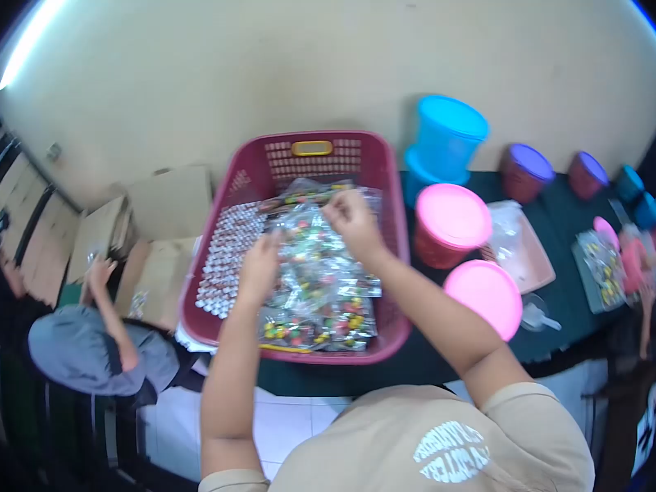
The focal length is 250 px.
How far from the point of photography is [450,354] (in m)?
0.312

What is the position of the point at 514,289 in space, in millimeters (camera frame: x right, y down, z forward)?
(451, 104, 482)

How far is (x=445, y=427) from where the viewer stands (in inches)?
7.60

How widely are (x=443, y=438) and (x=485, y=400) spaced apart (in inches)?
3.61

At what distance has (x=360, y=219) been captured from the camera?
0.364 metres

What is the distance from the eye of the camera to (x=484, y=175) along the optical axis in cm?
84.3

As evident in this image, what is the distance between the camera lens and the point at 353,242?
1.159 feet

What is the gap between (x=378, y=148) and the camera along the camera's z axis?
584 mm

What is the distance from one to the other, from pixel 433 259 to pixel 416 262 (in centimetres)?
6.2

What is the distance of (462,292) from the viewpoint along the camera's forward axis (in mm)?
492

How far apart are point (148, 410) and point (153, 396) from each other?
3.751 feet

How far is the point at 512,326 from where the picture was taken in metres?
0.449

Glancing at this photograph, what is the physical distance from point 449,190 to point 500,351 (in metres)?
0.473

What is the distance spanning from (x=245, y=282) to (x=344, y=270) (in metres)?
0.302

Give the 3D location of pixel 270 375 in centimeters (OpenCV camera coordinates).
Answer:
(-16.1, 35.5, 61.3)

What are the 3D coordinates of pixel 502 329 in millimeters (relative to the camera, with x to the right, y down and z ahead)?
(397, 188, 447)

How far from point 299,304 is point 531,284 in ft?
2.569

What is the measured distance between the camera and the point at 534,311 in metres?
0.586
